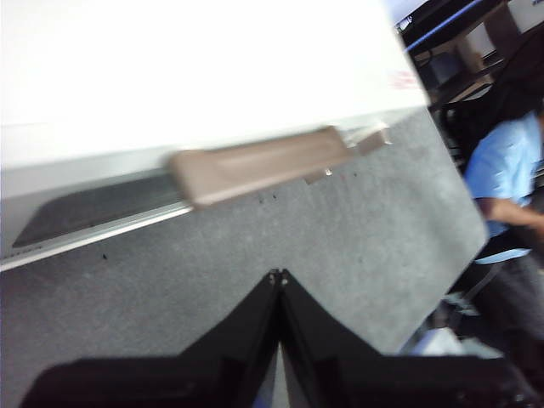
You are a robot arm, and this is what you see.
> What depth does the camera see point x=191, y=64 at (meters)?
roughly 0.176 m
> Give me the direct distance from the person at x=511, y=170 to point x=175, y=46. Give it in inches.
roughly 49.6 in
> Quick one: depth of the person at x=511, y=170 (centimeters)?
roughly 118.2 cm
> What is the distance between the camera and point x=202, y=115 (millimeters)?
roughly 171 mm
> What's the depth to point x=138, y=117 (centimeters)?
roughly 15.0 cm
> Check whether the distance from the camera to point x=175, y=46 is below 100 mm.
no
